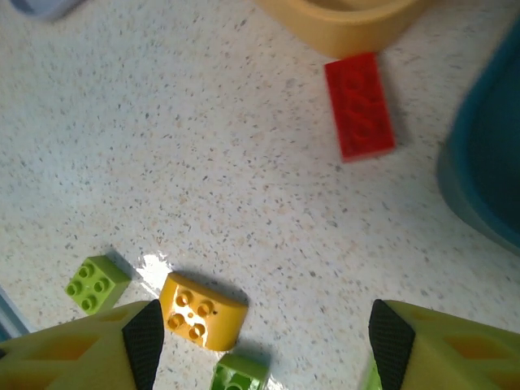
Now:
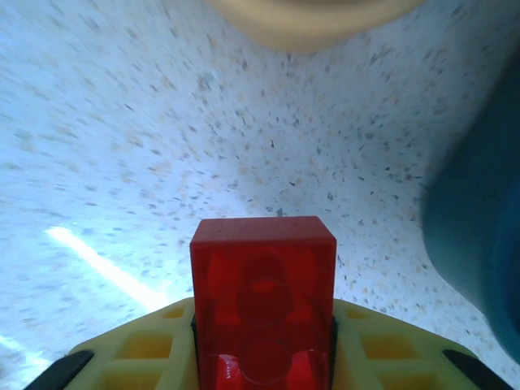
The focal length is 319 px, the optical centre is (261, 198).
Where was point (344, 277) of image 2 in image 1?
[388, 220]
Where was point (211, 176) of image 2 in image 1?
[290, 142]
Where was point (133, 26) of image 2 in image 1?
[249, 54]
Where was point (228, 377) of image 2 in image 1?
on the gripper
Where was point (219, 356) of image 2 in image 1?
on the gripper
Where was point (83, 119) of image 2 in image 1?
[213, 106]
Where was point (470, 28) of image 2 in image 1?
[479, 40]
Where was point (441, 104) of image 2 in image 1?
[461, 91]
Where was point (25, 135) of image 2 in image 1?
[179, 117]
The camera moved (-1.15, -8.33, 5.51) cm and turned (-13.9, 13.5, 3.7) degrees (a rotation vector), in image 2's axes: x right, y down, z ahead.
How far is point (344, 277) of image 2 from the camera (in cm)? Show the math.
Same point in image 1: (388, 220)
Lens distortion: small
Without the rotation = (388, 220) rotated by (13.9, -13.5, -3.7) degrees = (307, 137)
Parallax in y = 137 - 277 = -140 px
Pixels from centre = 137 - 198 = -61 px
Depth = (focal length * move down - pixels from centre * move ahead) / parallax = (319 * (-8.33) - (-61) * 5.51) / (-140) = (-2657.27 - (-336.11)) / (-140) = -2321.16 / (-140) = 16.6 cm
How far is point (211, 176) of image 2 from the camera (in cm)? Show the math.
Same point in image 1: (290, 142)
Lens distortion: small
Without the rotation = (290, 142) rotated by (13.9, -13.5, -3.7) degrees = (207, 56)
Parallax in y = 56 - 176 = -120 px
Pixels from centre = 56 - 198 = -142 px
Depth = (focal length * move down - pixels from centre * move ahead) / parallax = (319 * (-8.33) - (-142) * 5.51) / (-120) = (-2657.27 - (-782.42)) / (-120) = -1874.85 / (-120) = 15.6 cm
